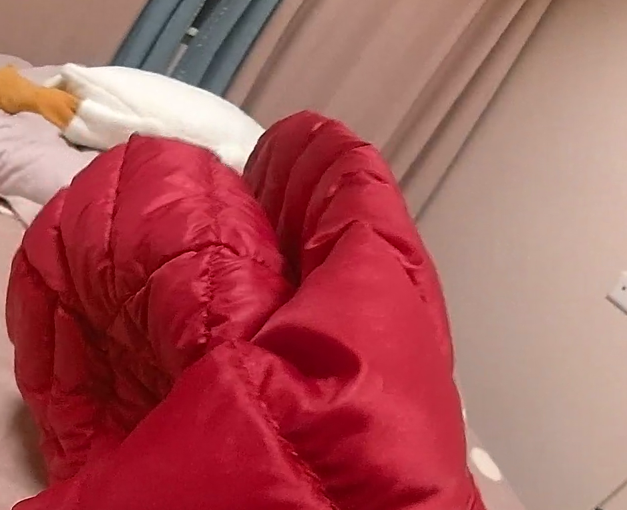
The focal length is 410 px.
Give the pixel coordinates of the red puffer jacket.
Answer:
(236,367)

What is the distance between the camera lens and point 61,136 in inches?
24.12

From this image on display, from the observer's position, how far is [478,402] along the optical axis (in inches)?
42.62

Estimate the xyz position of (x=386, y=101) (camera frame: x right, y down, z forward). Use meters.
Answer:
(0.270, -0.580, 1.455)

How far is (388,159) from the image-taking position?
1.586 m

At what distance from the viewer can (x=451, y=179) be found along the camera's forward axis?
5.332 ft

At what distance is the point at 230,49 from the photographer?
4.000ft

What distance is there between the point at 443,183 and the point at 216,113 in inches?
44.81

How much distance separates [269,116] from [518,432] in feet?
4.041

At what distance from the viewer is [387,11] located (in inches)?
51.81

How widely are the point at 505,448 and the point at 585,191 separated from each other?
797mm

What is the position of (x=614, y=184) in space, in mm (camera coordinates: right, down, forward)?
(882, -262, 981)

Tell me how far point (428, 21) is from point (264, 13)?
0.613m

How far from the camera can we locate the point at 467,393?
3.704 ft

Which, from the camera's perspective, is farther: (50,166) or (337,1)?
(337,1)

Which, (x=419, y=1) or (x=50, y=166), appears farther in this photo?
(x=419, y=1)

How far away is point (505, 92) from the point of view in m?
1.550
